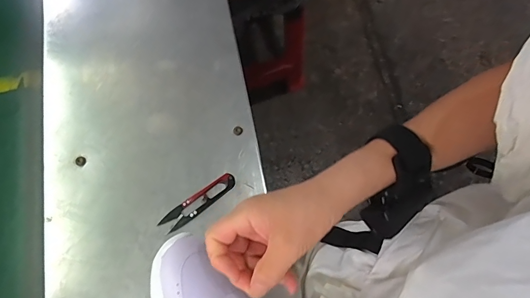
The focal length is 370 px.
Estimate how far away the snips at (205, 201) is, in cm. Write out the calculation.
Edges: (161, 226), (232, 174)
Real span ~ 10.6 cm
Span in pixels = sqrt((232 - 161)**2 + (226 - 174)**2) = 88 px
Depth = focal length * real span / span in pixels = 370 * 10.6 / 88 = 44.6 cm
